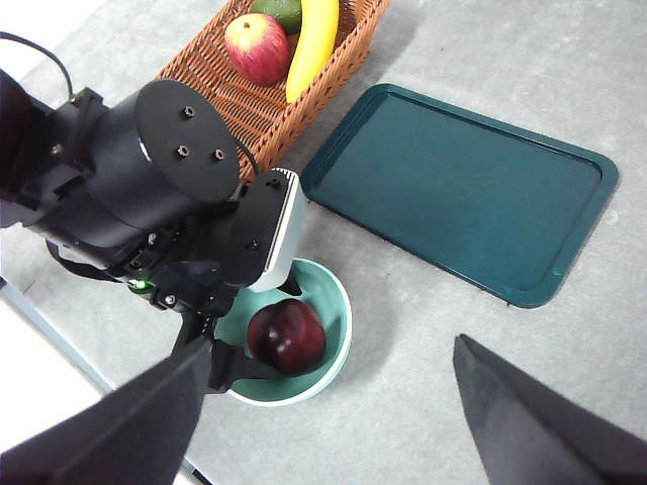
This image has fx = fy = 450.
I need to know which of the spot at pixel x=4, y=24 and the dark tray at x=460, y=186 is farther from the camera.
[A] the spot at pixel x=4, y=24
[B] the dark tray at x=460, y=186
A
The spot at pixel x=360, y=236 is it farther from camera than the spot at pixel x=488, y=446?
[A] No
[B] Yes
B
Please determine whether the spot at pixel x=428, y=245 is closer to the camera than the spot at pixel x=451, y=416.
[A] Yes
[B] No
B
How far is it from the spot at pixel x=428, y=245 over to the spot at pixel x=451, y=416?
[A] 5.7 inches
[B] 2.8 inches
A
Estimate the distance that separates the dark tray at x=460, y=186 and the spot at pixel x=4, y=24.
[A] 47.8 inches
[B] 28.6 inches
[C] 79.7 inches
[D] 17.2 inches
B
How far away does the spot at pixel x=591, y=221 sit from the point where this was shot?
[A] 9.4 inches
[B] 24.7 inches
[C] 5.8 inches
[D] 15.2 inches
D
